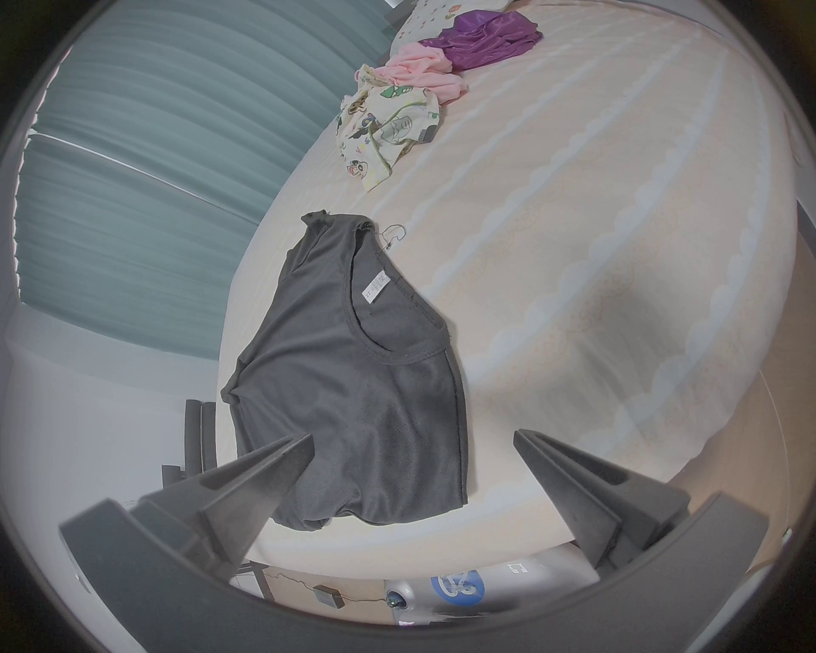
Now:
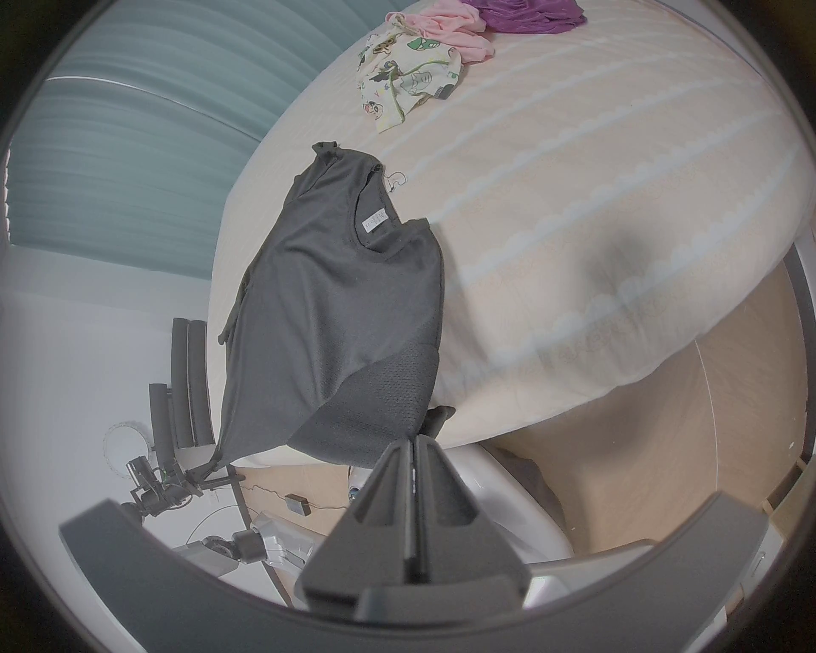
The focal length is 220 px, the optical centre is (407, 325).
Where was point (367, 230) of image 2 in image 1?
[369, 300]
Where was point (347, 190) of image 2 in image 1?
[340, 257]
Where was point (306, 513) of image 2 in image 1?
[339, 605]
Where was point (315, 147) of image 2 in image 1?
[305, 218]
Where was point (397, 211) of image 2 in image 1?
[400, 269]
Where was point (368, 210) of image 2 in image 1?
[365, 276]
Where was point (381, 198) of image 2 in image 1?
[378, 259]
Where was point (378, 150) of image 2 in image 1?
[370, 208]
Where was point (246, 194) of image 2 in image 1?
[247, 276]
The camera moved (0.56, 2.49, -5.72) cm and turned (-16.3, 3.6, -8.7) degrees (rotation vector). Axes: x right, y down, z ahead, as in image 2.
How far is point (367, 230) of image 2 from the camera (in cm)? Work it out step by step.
Match in image 1: (369, 300)
Lens distortion: small
Without the rotation = (369, 300) rotated by (16.3, -3.6, 8.7) degrees = (361, 225)
Shift in x = 361 - 367 = -6 px, too small to triangulate
Estimated depth ≈ 25.0 cm
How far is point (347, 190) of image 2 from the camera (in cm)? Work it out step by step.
Match in image 1: (340, 257)
Lens distortion: too large to triangulate
Estimated depth ≈ 28.5 cm
